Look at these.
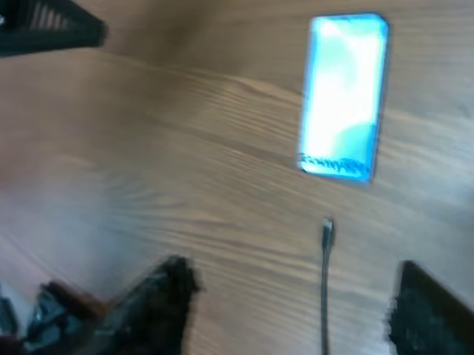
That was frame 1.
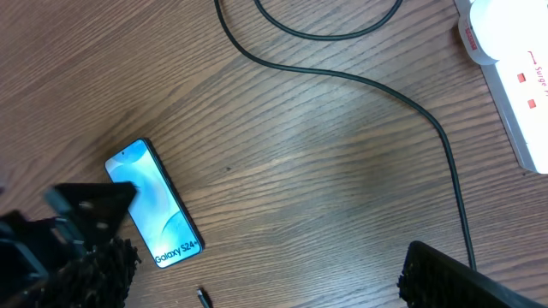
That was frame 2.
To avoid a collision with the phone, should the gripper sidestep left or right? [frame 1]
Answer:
left
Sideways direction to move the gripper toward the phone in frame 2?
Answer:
left
